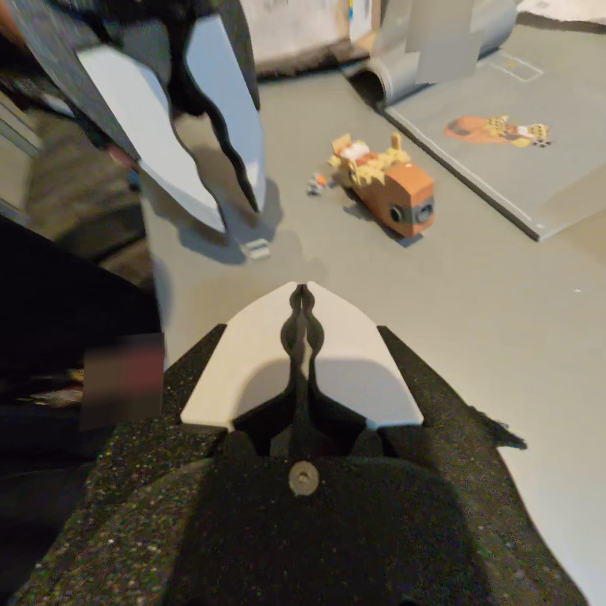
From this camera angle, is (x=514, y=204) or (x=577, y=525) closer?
(x=577, y=525)

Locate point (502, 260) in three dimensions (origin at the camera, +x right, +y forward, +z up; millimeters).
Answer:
(130, 166, 28)

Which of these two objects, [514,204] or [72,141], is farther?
[72,141]

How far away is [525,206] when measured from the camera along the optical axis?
0.174 m

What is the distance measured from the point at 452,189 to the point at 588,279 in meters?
0.102

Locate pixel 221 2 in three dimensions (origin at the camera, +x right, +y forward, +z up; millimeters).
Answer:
(-40, 125, 147)

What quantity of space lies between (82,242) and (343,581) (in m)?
0.509

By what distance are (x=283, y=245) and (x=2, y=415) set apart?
0.660 ft

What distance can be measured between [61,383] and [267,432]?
0.200 m

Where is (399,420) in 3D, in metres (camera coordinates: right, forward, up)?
(0.024, 0.064, -0.030)

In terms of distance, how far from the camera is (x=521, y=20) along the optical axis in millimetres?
261

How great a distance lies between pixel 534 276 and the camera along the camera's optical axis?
0.157 metres

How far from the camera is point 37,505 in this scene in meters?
0.139

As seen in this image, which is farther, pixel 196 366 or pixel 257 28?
pixel 257 28

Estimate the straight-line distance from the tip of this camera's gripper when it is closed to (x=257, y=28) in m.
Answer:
0.379

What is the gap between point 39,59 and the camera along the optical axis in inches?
4.03

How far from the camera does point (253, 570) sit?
3.9cm

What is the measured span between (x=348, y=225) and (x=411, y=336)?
0.333 feet

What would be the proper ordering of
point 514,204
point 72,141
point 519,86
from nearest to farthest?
point 514,204 < point 519,86 < point 72,141

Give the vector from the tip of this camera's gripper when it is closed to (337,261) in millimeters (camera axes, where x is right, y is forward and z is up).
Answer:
(27, 51, 22)

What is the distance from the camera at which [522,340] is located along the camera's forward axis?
0.144 meters

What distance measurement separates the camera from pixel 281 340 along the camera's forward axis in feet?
0.290

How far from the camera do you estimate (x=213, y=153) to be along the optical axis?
293 mm

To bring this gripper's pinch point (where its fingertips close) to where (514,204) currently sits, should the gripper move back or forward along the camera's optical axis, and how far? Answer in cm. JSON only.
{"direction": "forward", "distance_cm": 3.2}

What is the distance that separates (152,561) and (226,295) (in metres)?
0.177

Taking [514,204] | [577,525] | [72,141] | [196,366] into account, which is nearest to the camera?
[196,366]

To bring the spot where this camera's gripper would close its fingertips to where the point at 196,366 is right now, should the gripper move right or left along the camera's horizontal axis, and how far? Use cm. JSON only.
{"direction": "left", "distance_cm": 3.3}
